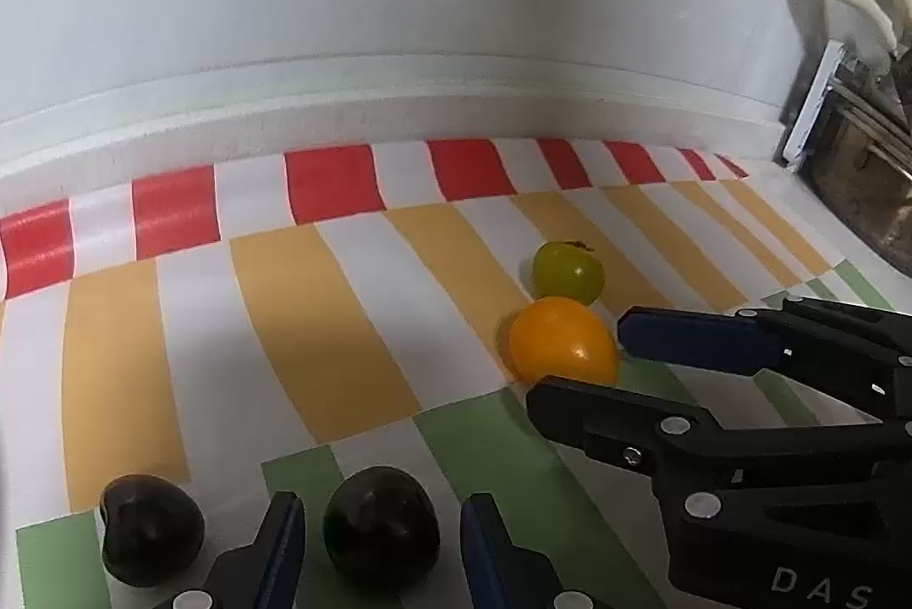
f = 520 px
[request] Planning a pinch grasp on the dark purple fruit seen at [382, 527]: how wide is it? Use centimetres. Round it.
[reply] About 3 cm across.
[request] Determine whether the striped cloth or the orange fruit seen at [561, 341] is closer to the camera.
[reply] It looks like the orange fruit is nearer.
